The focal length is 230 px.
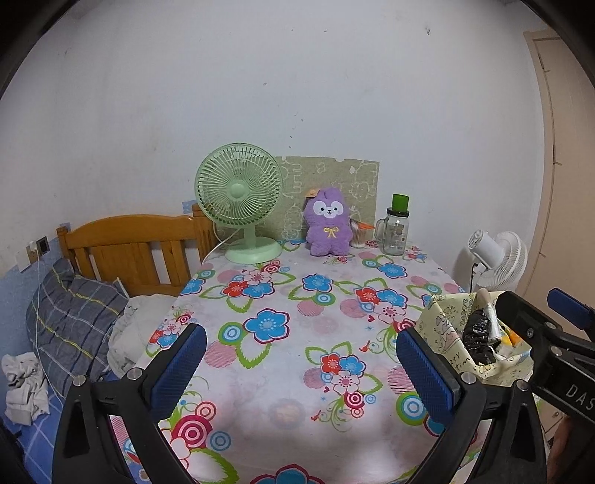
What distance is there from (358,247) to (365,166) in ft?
0.90

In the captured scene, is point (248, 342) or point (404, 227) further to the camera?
point (404, 227)

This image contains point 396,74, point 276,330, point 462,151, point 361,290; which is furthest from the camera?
point 462,151

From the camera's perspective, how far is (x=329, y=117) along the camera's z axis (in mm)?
627

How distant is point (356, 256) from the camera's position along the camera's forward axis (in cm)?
67.1

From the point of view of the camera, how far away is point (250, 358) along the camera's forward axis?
328 millimetres

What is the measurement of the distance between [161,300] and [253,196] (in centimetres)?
40.0

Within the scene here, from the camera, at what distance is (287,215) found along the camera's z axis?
764 mm

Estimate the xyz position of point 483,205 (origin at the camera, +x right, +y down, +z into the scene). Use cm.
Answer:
(80.6, -23.8, 74.8)

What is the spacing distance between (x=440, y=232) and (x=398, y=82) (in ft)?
1.98

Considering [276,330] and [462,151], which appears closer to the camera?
[276,330]

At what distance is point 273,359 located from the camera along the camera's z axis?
1.077ft

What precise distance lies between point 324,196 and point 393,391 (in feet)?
1.90

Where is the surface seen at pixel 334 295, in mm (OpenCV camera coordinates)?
(74, 77, 490)

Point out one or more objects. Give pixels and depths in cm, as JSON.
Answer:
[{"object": "flowered tablecloth", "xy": [283, 357], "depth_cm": 33.1}]

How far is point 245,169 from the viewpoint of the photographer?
48.5 centimetres

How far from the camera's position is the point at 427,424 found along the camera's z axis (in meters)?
0.20

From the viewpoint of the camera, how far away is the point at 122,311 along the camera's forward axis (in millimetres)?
662
